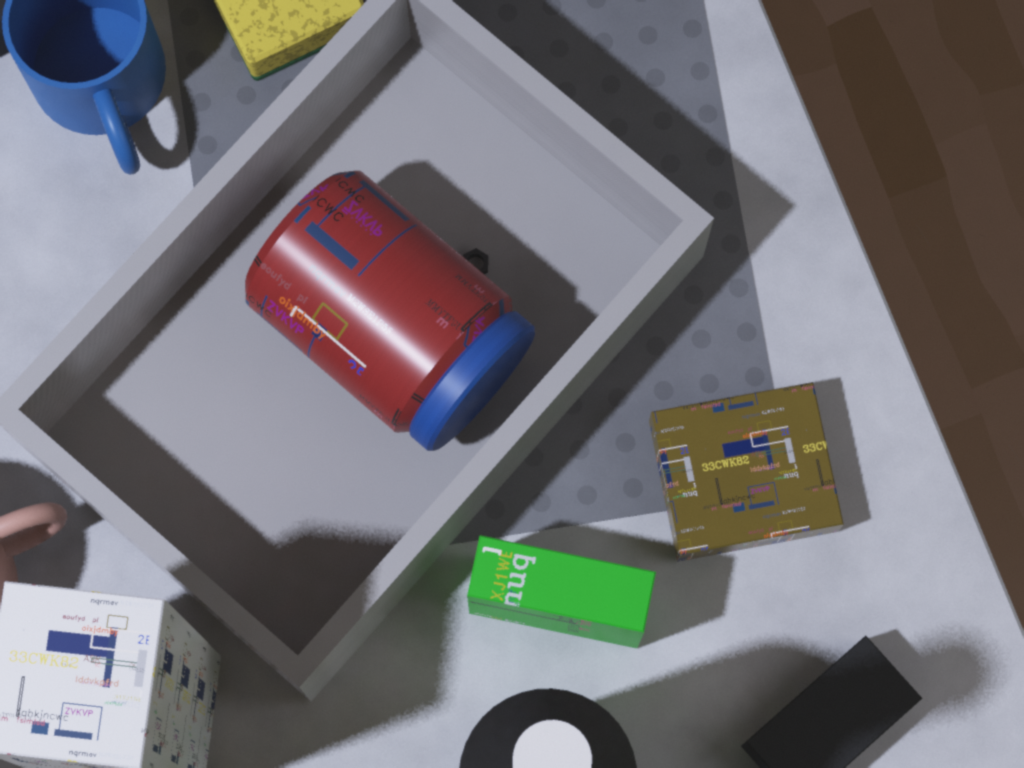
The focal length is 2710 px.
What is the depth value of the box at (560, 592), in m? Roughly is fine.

1.3 m

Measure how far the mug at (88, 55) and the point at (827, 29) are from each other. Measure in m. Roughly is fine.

0.8 m

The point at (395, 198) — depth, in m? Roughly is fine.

1.4 m

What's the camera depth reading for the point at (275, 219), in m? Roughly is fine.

1.4 m

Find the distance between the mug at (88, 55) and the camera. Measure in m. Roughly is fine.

1.4 m

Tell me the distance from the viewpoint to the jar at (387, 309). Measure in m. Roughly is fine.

1.3 m

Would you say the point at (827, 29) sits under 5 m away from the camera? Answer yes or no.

Yes

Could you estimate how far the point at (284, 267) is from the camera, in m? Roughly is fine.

1.3 m

